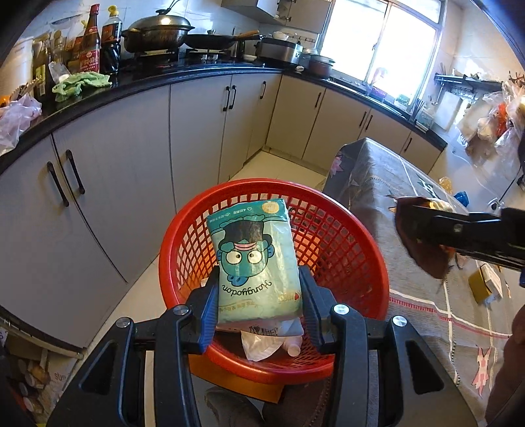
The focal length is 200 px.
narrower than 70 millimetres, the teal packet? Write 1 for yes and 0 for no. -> 1
